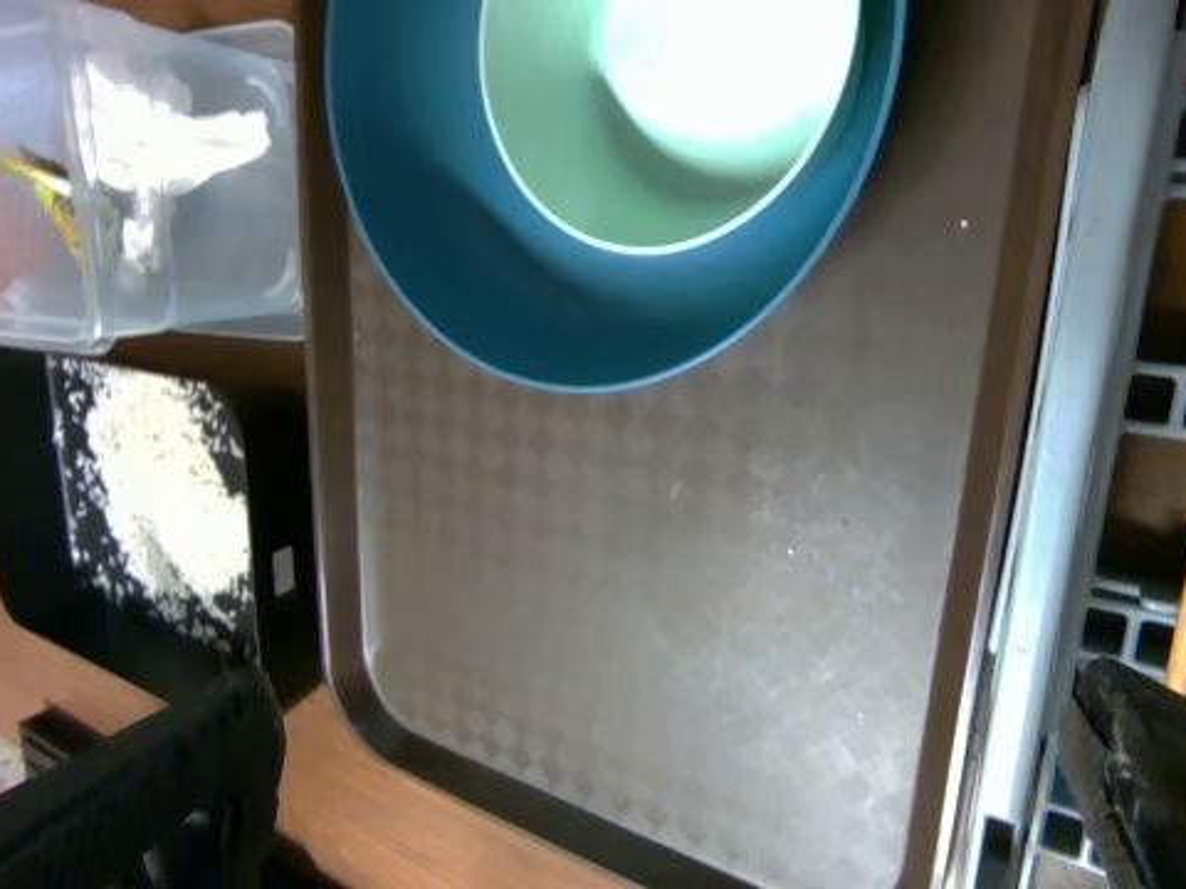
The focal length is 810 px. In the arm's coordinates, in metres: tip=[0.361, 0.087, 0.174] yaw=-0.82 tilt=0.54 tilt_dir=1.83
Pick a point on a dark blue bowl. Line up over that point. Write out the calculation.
Dark blue bowl: pixel (581, 319)
Where the gripper would land: (933, 458)
Offset right in the image: about -0.121 m
Offset up in the image: about 0.042 m
Image right, in the arm's axes = (cos(yaw), sin(yaw)) = (cos(-0.82), sin(-0.82)) = (0.682, -0.731)
Image up, in the arm's axes = (-sin(yaw), cos(yaw)) = (0.731, 0.682)
Move = offset right * image right + offset up * image up = -0.121 * (0.682, -0.731) + 0.042 * (0.731, 0.682) = (-0.052, 0.117) m
New position = tip + move = (0.361, 0.087) + (-0.052, 0.117) = (0.309, 0.204) m
Length of the move = sqrt((-0.052)^2 + 0.117^2) = 0.128 m
Lined up to begin with (within 0.02 m)? 0.128 >= 0.02, so no
